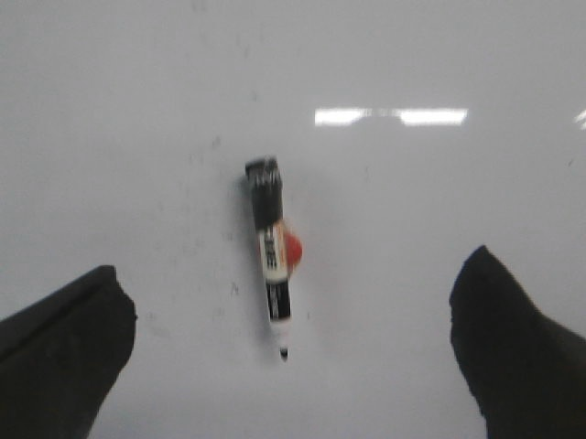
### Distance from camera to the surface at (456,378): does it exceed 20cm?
yes

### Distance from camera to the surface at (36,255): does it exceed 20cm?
yes

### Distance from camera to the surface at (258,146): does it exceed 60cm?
no

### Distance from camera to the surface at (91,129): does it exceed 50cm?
no

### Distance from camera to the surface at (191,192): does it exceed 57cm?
no

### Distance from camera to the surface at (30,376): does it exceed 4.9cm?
yes

